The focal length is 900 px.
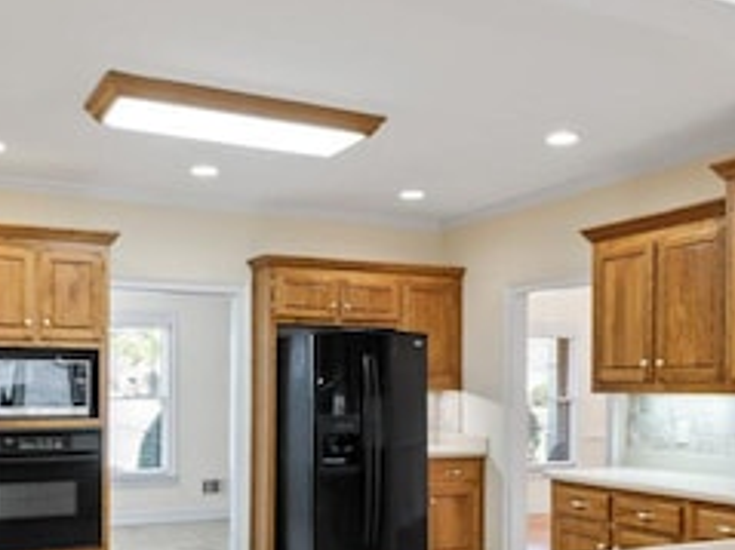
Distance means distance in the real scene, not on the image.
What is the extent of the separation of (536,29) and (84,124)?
7.45ft

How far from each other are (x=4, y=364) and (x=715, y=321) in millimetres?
3773

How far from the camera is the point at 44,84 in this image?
3982 mm

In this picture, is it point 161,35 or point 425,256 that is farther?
point 425,256

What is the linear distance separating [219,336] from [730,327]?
5646 mm

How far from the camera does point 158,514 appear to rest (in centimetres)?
836

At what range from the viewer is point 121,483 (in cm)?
827

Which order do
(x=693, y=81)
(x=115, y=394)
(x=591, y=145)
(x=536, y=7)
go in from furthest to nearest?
(x=115, y=394) > (x=591, y=145) > (x=693, y=81) > (x=536, y=7)

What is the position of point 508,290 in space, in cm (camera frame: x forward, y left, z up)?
(629, -97, -13)

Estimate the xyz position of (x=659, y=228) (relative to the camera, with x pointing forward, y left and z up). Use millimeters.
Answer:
(4816, -1513, 213)

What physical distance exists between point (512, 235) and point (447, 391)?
4.10 feet

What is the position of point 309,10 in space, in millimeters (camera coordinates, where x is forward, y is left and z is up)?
(3279, 206, 891)

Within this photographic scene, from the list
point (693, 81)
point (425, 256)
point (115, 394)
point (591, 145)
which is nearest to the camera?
point (693, 81)

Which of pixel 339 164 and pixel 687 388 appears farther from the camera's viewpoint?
pixel 339 164

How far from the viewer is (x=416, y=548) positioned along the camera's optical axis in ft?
19.4

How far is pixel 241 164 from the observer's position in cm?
527

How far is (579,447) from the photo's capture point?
889 cm

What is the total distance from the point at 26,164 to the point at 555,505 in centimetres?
359

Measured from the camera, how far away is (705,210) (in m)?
4.55

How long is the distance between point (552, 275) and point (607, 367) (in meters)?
1.04

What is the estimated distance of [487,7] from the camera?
3299 mm

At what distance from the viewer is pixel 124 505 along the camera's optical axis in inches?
325
